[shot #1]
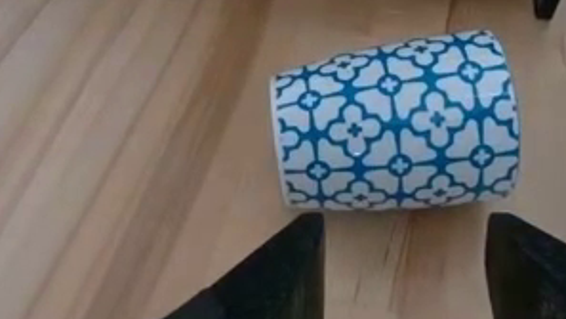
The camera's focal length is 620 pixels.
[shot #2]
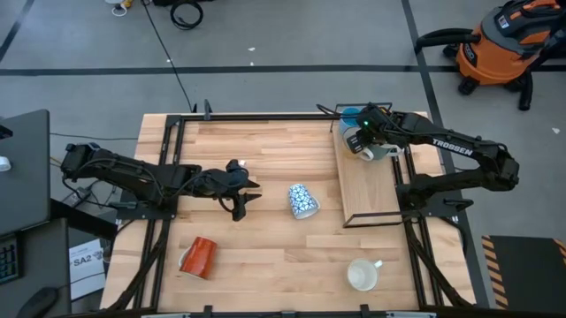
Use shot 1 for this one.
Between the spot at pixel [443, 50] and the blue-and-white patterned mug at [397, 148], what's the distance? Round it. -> About 5 centimetres
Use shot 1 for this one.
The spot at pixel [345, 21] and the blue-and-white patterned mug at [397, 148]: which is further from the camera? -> The spot at pixel [345, 21]
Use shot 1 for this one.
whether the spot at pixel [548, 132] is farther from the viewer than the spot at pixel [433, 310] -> Yes
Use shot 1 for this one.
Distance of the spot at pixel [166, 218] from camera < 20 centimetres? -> No
